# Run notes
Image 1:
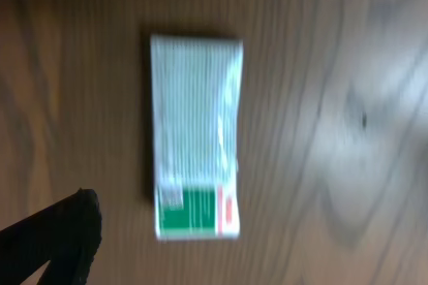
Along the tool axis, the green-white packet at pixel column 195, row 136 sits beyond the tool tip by 9.0 centimetres.
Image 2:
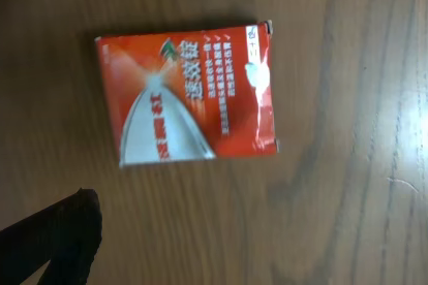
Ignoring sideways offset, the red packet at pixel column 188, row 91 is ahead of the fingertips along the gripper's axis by 8.4 centimetres.
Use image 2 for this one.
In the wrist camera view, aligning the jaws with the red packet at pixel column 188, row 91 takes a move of 3.9 centimetres to the left and 0.4 centimetres up.
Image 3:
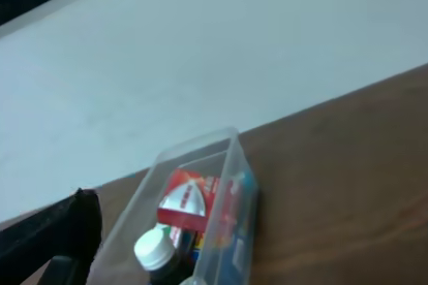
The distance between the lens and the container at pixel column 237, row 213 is 39.5 centimetres.
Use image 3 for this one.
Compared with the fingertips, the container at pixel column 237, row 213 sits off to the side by 3.4 centimetres to the left.
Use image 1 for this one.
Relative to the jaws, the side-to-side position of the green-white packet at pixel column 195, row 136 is 3.9 centimetres to the left.
